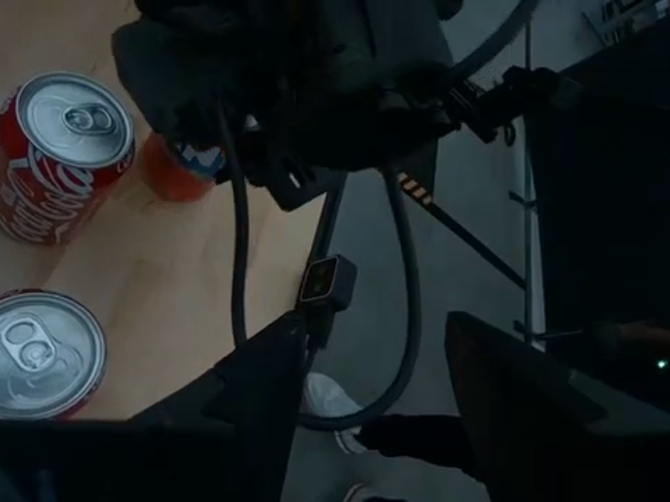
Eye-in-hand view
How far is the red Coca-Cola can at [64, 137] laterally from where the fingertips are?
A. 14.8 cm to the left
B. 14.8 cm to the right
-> A
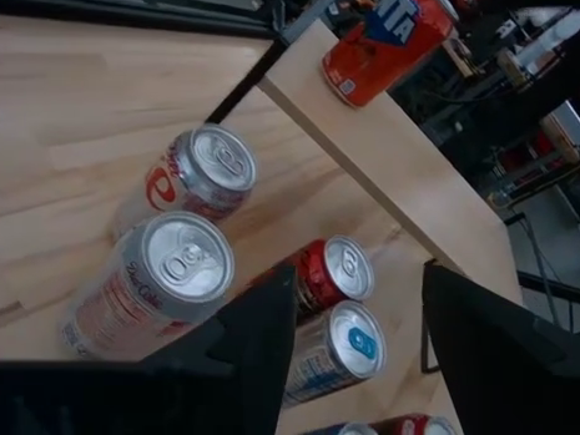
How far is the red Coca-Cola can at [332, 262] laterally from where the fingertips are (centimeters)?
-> 0.6 cm to the left
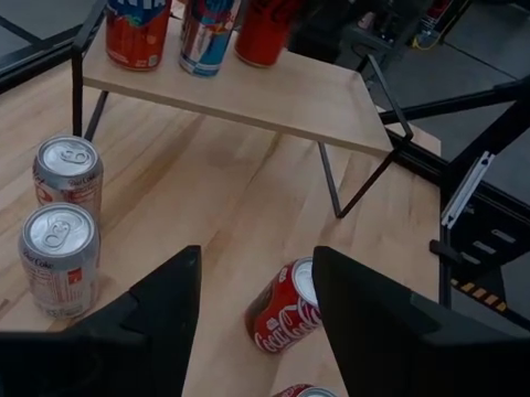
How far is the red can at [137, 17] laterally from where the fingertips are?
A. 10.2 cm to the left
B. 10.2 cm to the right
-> A
